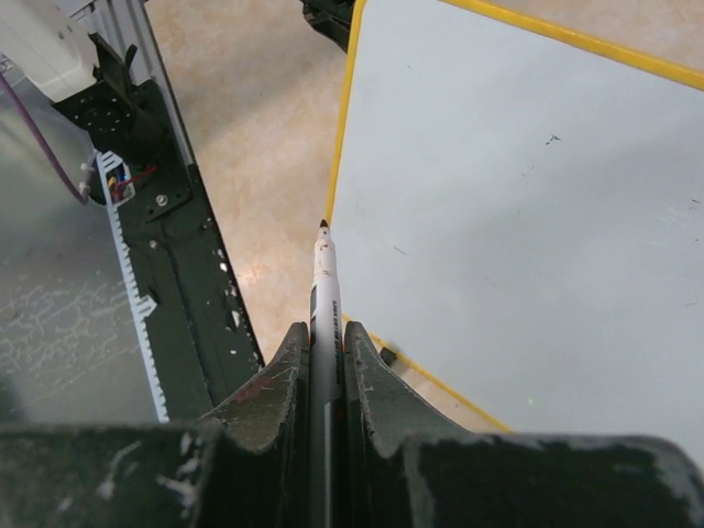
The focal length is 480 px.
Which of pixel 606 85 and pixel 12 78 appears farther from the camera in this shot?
pixel 12 78

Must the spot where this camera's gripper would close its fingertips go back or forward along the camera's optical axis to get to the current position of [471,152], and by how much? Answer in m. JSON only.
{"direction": "forward", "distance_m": 0.133}

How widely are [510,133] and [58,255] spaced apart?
57.6 cm

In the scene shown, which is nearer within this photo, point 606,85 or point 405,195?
point 606,85

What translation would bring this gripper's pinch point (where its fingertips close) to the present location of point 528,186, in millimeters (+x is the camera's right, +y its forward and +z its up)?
(106, 122, 65)

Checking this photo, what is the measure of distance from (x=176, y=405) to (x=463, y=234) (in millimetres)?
356

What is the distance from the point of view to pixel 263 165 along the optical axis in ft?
1.793

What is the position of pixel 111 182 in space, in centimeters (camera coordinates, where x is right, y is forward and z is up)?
(-30.9, 60.3, 10.5)

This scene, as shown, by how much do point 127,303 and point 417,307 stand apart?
1.164 ft

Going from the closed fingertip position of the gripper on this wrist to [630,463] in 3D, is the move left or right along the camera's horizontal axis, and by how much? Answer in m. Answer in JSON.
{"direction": "right", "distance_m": 0.026}

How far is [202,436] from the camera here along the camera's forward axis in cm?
3.4

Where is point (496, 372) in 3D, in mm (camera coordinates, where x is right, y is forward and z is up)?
(110, 362, -82)

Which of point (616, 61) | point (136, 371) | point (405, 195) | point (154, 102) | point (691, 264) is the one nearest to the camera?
point (616, 61)

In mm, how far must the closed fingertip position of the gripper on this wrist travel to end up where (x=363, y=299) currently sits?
266

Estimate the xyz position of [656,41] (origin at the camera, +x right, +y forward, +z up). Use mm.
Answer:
(286, 448, 210)

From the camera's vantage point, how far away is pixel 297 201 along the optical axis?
0.520 m

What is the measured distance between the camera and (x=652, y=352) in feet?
0.903

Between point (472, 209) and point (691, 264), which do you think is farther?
point (472, 209)

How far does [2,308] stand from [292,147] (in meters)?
0.434

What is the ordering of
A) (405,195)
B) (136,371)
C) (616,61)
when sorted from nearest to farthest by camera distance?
(616,61) → (405,195) → (136,371)

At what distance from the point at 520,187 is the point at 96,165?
0.565 metres

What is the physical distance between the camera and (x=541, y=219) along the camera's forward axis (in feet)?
0.906

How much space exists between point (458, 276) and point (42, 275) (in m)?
0.539

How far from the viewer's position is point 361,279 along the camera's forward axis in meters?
0.402

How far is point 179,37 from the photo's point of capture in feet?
2.107

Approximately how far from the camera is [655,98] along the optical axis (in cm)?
21.3

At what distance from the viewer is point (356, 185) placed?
35.0cm
